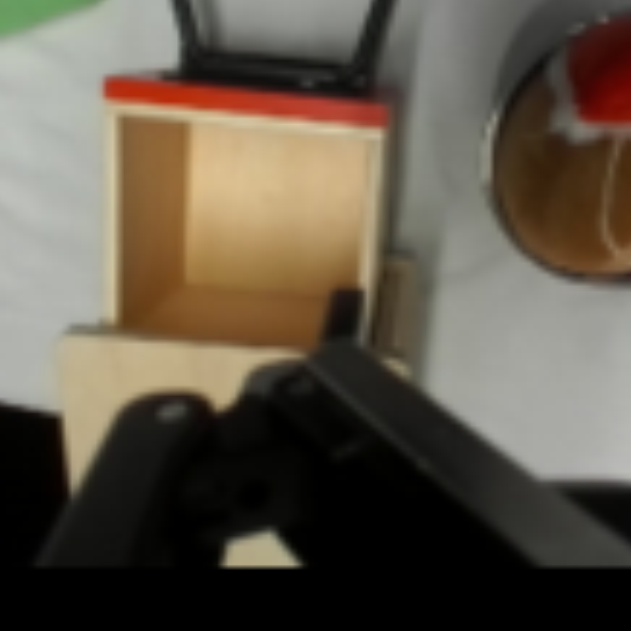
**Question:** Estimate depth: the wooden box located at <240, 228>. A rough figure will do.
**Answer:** 15 in

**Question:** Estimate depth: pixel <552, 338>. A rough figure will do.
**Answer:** 16 in

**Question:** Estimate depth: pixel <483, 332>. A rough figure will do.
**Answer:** 16 in

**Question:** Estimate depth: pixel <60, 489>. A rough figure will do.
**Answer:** 20 in

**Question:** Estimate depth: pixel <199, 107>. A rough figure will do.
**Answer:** 11 in

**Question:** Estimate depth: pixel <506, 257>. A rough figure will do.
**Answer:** 15 in

